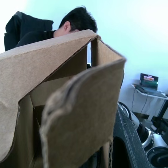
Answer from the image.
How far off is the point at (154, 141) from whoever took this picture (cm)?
35.2
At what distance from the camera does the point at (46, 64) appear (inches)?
2.4
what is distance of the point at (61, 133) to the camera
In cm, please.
7.1
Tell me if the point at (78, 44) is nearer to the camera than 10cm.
yes
